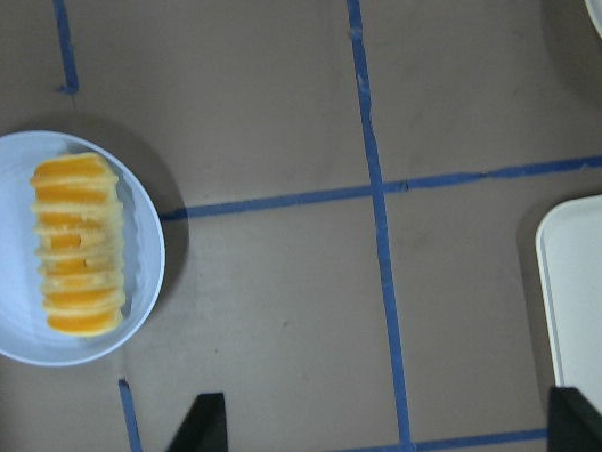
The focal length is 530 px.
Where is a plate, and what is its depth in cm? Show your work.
Location: (11, 317)
Opposite edges: (71, 136), (71, 364)
Size in pixels = 364 − 136 = 228 px
Actual size ≈ 19.4 cm
Depth = focal length × actual size ÷ size in pixels = 530 × 19.4 ÷ 228 = 45.1 cm
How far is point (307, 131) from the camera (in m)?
0.440
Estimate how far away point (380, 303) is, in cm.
45.8
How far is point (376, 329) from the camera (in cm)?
46.1
